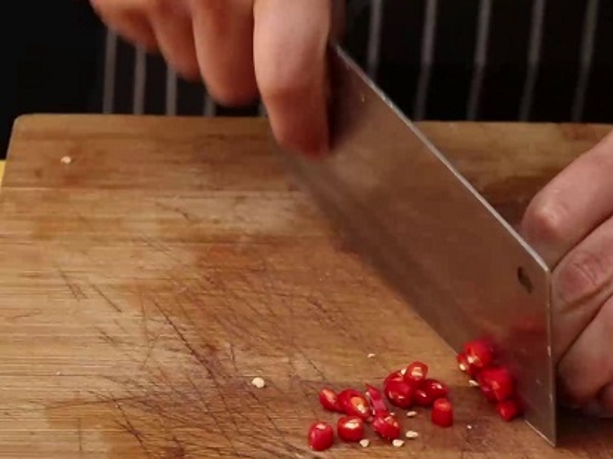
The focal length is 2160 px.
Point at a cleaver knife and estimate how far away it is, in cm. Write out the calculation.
Pixel: (434, 236)
Edge pixels: (330, 49), (555, 443)
Size in the image = √((555 − 330)² + (443 − 49)²) = 454 px
Actual size ≈ 16.6 cm
Distance from the camera = focal length × actual size / size in the image = 2160 × 16.6 / 454 = 79.0 cm
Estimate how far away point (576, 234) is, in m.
0.77
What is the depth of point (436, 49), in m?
0.95
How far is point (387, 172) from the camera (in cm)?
80.5
